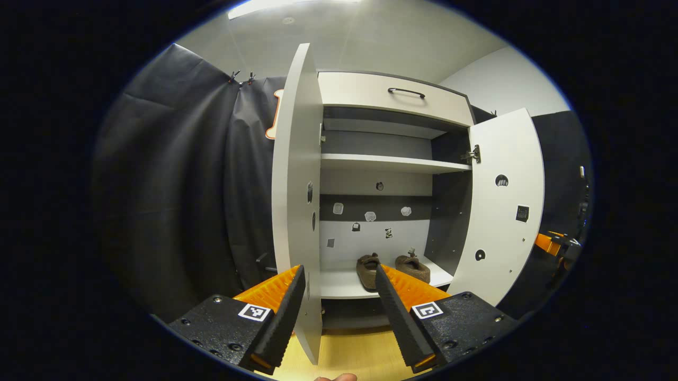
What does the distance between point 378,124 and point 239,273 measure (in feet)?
3.481

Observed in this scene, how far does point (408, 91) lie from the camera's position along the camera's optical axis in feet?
1.309

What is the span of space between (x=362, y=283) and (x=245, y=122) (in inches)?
38.97

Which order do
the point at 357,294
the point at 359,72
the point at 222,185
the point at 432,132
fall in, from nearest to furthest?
1. the point at 359,72
2. the point at 357,294
3. the point at 432,132
4. the point at 222,185

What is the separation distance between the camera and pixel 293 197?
7.08 inches

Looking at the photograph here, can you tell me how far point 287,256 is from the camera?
0.528 ft

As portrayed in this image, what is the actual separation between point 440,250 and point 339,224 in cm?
48.0

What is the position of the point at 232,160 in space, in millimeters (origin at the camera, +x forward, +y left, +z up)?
(701, 516, 188)

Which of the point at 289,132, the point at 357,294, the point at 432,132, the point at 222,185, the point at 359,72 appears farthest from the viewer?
the point at 222,185

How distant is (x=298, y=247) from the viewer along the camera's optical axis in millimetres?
202

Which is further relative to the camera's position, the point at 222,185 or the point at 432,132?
the point at 222,185

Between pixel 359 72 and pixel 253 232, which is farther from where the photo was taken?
pixel 253 232

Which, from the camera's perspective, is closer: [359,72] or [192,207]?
[359,72]

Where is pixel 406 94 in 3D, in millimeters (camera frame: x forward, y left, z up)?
(409, -211, 347)

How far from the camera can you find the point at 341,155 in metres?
0.462

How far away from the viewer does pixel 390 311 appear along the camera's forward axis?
3.18 inches

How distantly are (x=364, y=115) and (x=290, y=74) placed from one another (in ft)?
1.256

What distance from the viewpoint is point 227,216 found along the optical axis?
2.312 ft

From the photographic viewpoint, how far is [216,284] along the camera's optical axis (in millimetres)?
530

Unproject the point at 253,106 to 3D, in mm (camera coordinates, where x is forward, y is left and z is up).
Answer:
(720, 451, 534)

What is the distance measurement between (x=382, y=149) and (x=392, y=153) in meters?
0.053

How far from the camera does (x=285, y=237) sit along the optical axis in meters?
0.160

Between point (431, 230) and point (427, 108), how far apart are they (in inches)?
24.51
